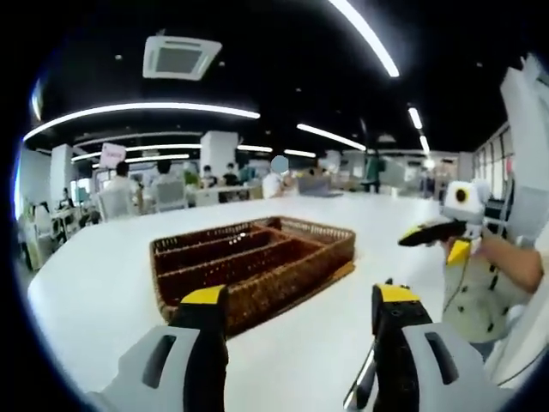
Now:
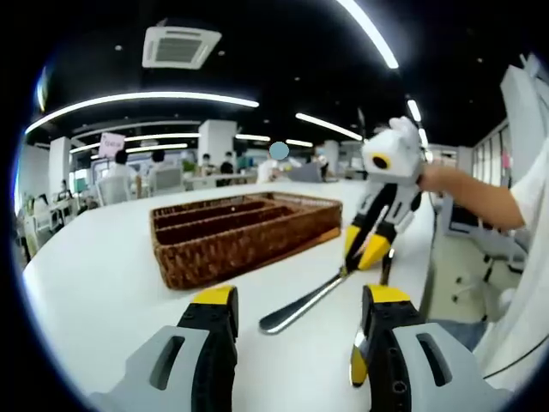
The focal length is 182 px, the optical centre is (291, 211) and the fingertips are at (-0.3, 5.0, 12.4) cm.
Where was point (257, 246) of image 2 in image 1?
[271, 296]
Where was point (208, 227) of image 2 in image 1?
[214, 269]
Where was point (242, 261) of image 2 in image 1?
[255, 311]
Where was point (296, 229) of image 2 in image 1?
[309, 270]
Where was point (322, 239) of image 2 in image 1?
[336, 277]
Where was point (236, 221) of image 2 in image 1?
[244, 260]
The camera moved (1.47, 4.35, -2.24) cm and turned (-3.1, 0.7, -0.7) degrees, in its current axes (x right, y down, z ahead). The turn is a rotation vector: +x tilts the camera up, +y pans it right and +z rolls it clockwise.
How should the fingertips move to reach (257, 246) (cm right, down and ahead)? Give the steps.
Same point in image 1: (271, 296)
Lens distortion: too large to triangulate
Estimated depth ≈ 22.7 cm
Right of the camera = (x − centre x) × depth ÷ focal length = (257 − 291) × 22.7 ÷ 182 = -4.2 cm
Down from the camera = (y − centre y) × depth ÷ focal length = (246 − 211) × 22.7 ÷ 182 = 4.4 cm
From the fingertips = (right, down, depth) − fingertips = (-4.2, 4.4, 22.7) − (-0.3, 5.0, 12.4) = (-3.9, -0.6, 10.3) cm
Is that point where the fingertips would close? no
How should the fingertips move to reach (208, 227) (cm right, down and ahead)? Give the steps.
Same point in image 1: (214, 269)
Lens distortion: too large to triangulate
Estimated depth ≈ 25.8 cm
Right of the camera ≈ -12.7 cm
Down from the camera ≈ 2.5 cm
From the fingertips = (right, down, depth) − fingertips = (-12.7, 2.5, 25.8) − (-0.3, 5.0, 12.4) = (-12.4, -2.5, 13.4) cm
Is that point where the fingertips would close? no
